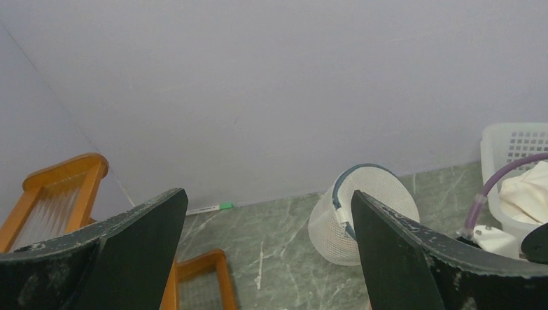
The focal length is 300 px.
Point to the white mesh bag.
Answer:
(382,189)

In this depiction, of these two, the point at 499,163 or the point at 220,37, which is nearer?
the point at 220,37

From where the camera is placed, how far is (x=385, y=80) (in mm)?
562

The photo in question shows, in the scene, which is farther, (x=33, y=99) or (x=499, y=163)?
(x=499, y=163)

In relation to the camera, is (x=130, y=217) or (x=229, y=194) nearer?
(x=130, y=217)

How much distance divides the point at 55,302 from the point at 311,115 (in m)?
0.564

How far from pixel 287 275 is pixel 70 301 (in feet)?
1.669

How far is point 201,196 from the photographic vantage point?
724 mm

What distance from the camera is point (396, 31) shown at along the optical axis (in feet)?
1.689

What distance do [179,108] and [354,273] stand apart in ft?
1.468

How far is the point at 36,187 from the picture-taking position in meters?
0.406

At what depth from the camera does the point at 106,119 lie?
2.029 feet

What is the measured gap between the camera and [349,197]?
475mm

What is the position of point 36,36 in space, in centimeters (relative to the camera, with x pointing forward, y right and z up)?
(52.5, -40.8, 20.4)

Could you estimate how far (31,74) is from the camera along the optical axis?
541 mm

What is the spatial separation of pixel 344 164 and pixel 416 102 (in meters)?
0.191

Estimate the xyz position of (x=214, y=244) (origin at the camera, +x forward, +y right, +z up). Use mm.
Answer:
(641, -126, -191)

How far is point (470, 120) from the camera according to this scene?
60.1 centimetres
